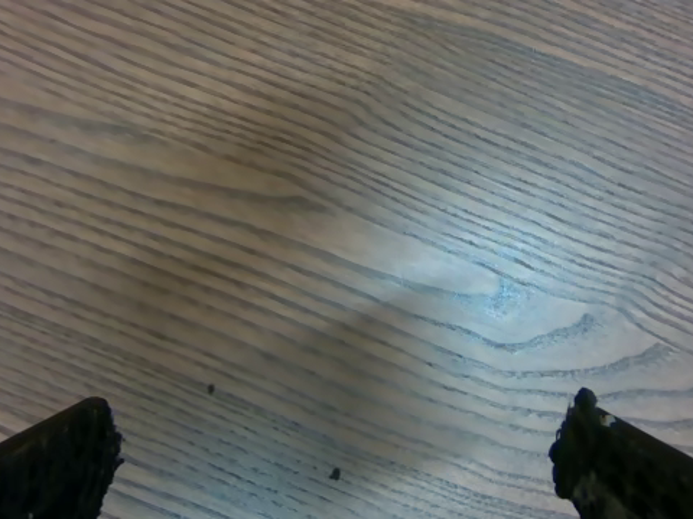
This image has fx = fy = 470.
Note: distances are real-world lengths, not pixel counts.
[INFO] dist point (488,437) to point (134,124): 0.187 m
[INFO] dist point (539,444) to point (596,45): 0.161 m
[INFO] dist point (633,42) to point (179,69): 0.181 m
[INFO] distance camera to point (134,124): 0.186 m
